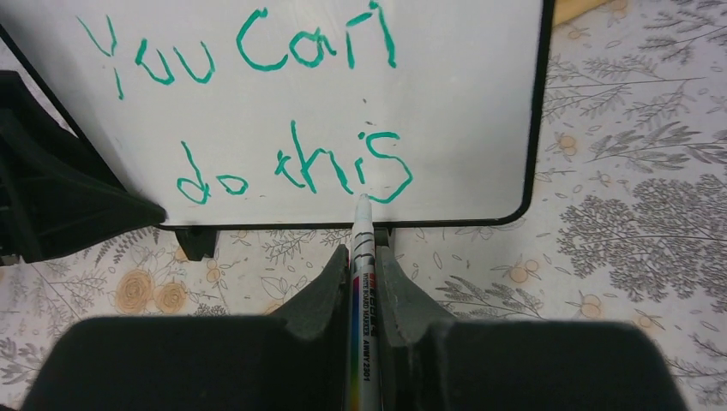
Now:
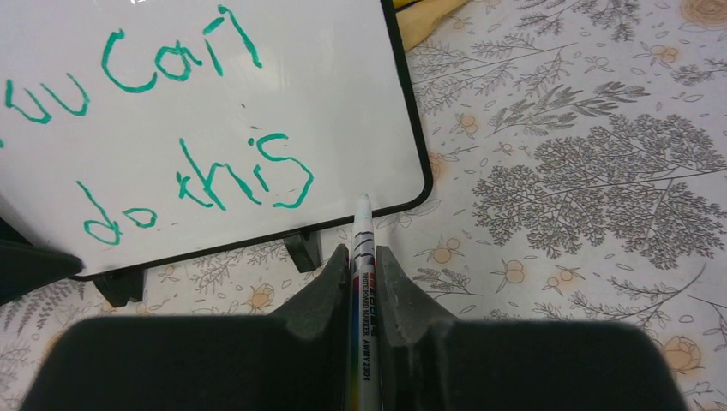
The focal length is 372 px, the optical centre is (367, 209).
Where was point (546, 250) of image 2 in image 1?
[628, 292]
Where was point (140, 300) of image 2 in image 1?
[211, 256]
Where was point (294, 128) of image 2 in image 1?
[408, 130]
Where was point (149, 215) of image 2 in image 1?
[241, 184]
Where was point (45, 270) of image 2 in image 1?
[136, 215]
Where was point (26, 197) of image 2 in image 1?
[131, 147]
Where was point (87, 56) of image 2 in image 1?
[224, 28]
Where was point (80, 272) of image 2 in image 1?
[163, 222]
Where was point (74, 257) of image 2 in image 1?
[160, 207]
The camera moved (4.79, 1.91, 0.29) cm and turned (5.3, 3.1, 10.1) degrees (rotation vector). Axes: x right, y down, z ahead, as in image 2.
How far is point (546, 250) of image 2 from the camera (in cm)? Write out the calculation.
In image 1: (628, 292)
Lens distortion: small
Without the rotation = (628, 292) rotated by (-5.3, -3.1, -10.1) degrees = (617, 280)
Disparity in x = 617 − 546 = 71 px
Pixels from centre = 617 − 367 = 250 px
Depth = (focal length × move right − pixels from centre × move ahead) / disparity = (372 × 4.79 − 250 × 0.29) / 71 = (1781.88 − 72.5) / 71 = 1709.38 / 71 = 24.1 cm
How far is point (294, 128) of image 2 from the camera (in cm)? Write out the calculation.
In image 1: (408, 130)
Lens distortion: small
Without the rotation = (408, 130) rotated by (-5.3, -3.1, -10.1) degrees = (376, 161)
Disparity in x = 376 − 294 = 82 px
Pixels from centre = 376 − 367 = 9 px
Depth = (focal length × move right − pixels from centre × move ahead) / disparity = (372 × 4.79 − 9 × 0.29) / 82 = (1781.88 − 2.61) / 82 = 1779.27 / 82 = 21.7 cm
